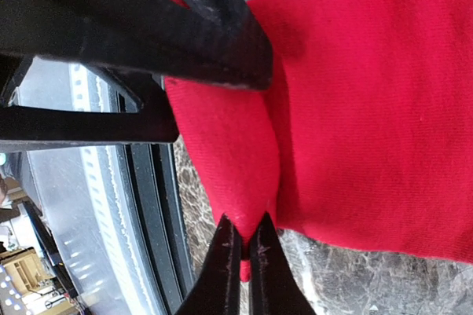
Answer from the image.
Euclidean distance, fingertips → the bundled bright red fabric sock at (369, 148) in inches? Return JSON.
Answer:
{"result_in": 1.7}
